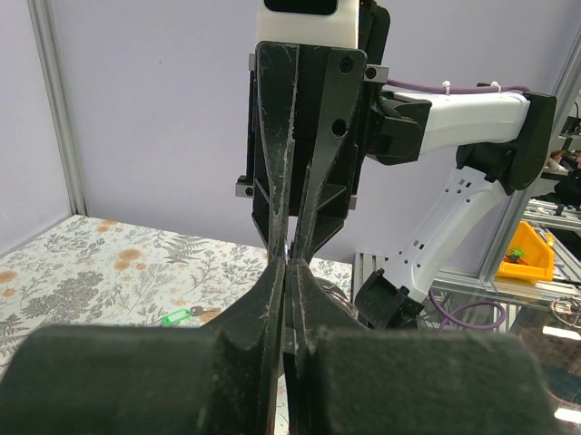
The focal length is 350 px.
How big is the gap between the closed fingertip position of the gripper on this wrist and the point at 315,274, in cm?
62.7

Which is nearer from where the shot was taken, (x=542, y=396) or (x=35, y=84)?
(x=542, y=396)

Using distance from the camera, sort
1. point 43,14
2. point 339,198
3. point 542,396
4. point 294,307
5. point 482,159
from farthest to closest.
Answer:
point 43,14, point 482,159, point 339,198, point 294,307, point 542,396

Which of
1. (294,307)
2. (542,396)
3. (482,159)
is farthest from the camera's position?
(482,159)

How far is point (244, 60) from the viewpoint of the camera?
71.1 centimetres

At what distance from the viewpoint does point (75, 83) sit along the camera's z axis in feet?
2.598

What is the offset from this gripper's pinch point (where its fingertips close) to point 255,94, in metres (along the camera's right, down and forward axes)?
(-0.017, -0.091, 0.049)

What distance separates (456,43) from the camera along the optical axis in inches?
25.01

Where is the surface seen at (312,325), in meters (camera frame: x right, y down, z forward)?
(0.004, 0.023, 0.078)

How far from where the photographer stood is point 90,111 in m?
0.816

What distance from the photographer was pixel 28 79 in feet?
2.418

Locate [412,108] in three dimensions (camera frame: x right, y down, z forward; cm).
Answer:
(10.7, -10.2, 31.5)

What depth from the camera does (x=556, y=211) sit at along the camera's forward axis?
1.214 m

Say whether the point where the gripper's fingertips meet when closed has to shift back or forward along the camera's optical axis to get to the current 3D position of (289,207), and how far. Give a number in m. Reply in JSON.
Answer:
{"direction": "forward", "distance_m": 0.026}

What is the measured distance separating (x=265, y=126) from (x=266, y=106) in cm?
1.1

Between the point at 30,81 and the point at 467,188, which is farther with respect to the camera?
the point at 30,81

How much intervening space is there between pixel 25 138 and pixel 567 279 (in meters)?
1.295

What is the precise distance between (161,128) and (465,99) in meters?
0.656

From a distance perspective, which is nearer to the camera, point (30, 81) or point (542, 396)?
point (542, 396)

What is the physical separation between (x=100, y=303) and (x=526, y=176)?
0.699 meters

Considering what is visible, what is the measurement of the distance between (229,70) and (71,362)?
774mm

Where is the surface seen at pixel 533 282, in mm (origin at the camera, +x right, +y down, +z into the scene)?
(564, 141, 818)

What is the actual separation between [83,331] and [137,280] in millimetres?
718

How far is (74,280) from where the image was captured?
2.188ft

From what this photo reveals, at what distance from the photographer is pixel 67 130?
0.833 meters

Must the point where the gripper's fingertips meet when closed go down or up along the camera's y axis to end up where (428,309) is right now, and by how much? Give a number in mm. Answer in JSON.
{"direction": "down", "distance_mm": 155}

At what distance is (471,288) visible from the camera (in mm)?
784
